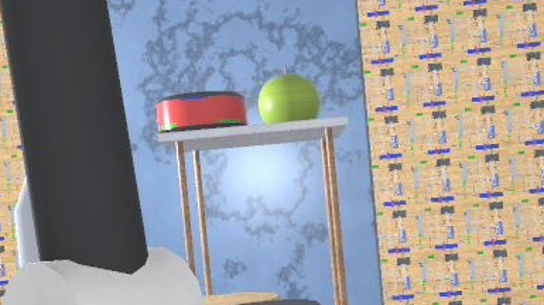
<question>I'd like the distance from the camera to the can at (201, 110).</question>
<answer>0.781 metres.</answer>
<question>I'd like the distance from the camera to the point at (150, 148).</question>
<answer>1.662 metres.</answer>
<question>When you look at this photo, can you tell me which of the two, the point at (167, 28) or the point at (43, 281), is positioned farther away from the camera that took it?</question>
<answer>The point at (167, 28).</answer>
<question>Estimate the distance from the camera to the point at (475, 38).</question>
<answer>2.697 metres.</answer>
